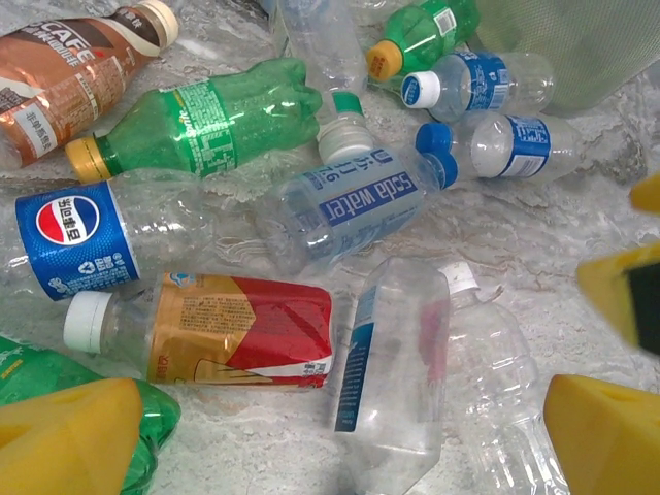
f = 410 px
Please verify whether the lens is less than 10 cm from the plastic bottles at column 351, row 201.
no

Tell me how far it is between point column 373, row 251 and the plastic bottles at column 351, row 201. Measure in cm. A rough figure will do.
7 cm

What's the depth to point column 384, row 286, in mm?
257 mm

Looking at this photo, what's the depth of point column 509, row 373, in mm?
313 mm

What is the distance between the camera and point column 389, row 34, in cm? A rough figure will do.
36 cm

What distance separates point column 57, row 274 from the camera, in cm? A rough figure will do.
19 cm

